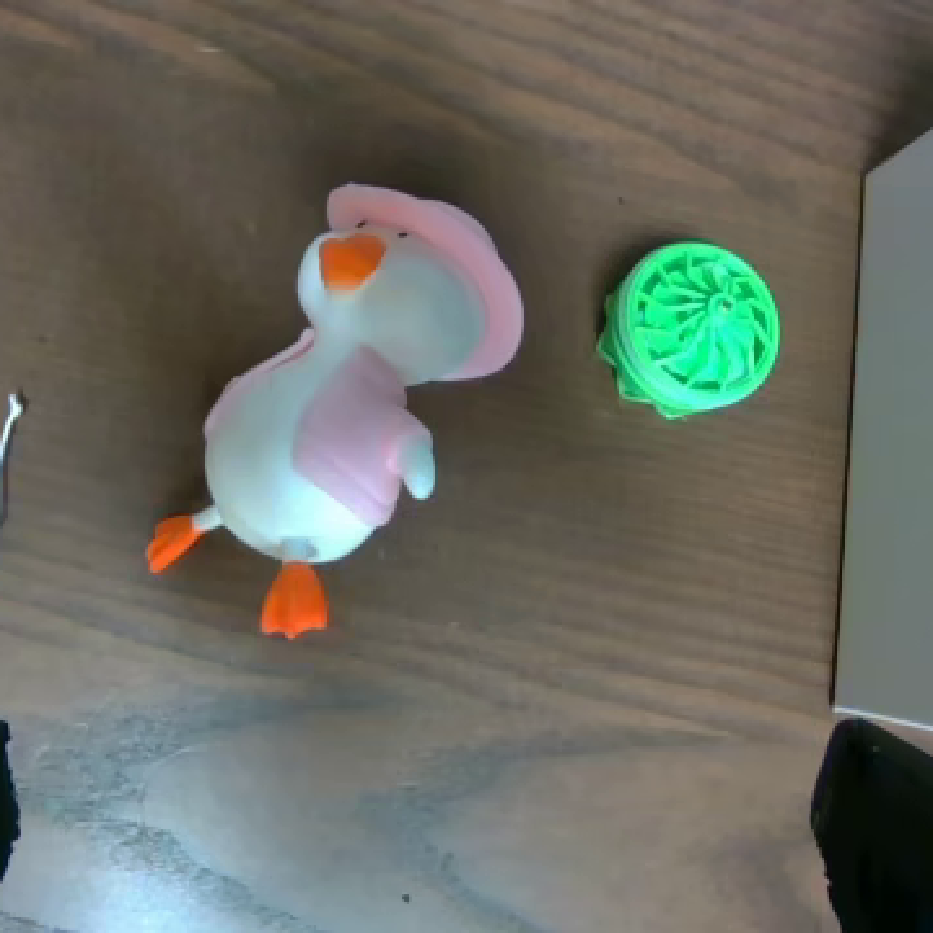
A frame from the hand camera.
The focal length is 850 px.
Input: From the camera's view, the space between the pink-white toy located at x=320, y=444 and the round green ribbed toy located at x=688, y=345 lies on which side of the round green ribbed toy located at x=688, y=345, right or left?
Output: left
Input: Which direction, right or left as seen by the camera, moves the round green ribbed toy located at x=688, y=345 horizontally farther from the pink-white toy located at x=320, y=444?
Output: right
